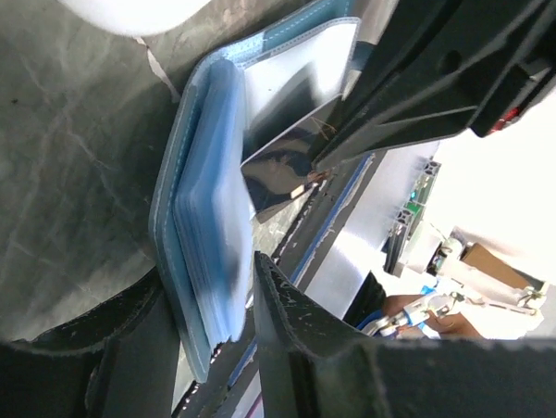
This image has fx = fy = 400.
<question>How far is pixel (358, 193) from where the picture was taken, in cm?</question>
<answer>41</answer>
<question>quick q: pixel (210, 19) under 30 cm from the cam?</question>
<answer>Yes</answer>
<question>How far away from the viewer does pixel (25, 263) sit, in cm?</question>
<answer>11</answer>
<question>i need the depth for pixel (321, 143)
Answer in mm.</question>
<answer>207</answer>
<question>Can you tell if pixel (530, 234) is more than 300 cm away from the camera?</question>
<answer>No</answer>
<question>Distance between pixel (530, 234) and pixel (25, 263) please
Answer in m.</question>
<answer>2.28</answer>
